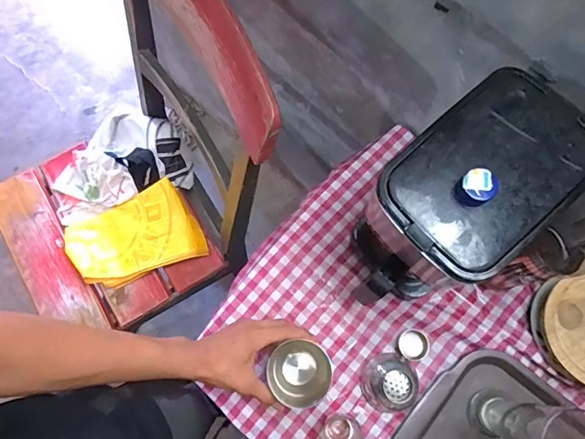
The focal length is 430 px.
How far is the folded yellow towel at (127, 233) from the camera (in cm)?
85.4
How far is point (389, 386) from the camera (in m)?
0.532
